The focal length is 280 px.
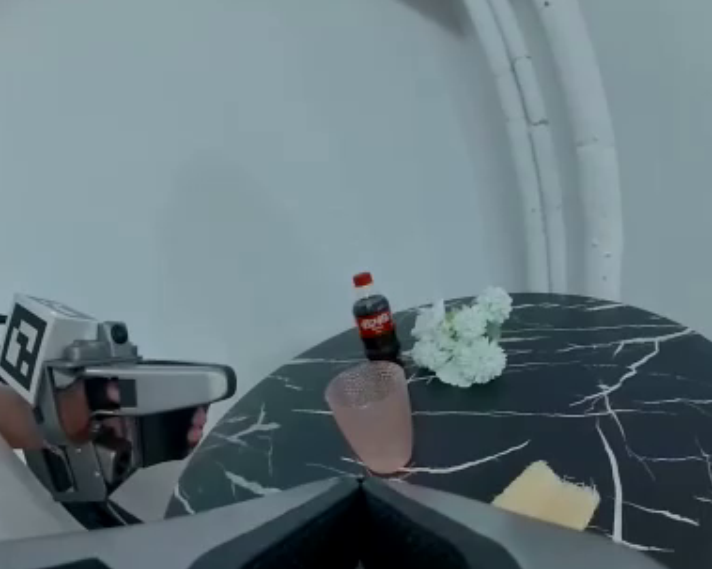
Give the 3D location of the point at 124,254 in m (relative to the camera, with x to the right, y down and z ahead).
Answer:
(-0.630, -0.107, 0.668)

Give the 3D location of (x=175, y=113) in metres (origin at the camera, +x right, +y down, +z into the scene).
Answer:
(-0.483, -0.484, 0.671)

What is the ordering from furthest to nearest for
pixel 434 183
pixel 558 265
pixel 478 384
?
1. pixel 434 183
2. pixel 558 265
3. pixel 478 384

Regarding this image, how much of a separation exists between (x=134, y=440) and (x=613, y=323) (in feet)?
2.081

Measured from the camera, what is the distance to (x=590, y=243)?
0.508 m

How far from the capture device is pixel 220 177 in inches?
28.68

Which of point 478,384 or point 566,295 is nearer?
point 478,384

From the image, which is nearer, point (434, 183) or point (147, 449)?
point (147, 449)

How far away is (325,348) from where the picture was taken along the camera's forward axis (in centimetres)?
62.7

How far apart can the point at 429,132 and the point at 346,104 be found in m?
0.274

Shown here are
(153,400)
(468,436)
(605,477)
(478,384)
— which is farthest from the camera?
(478,384)

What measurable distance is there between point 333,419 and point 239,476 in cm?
14.6

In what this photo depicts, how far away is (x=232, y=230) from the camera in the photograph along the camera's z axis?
2.465ft

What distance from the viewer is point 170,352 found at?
725 millimetres

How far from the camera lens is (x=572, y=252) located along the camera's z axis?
22.79 inches

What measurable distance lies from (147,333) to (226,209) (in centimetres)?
41.6

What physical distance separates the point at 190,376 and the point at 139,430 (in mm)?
101

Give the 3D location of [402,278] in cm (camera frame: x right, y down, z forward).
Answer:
(15.0, -2.0, 90.7)

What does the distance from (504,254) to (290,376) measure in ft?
2.619

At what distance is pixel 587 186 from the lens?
48.9 centimetres

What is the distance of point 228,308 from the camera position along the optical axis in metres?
0.767

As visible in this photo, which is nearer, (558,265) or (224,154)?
(558,265)

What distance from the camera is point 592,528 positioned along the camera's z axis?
0.395 feet
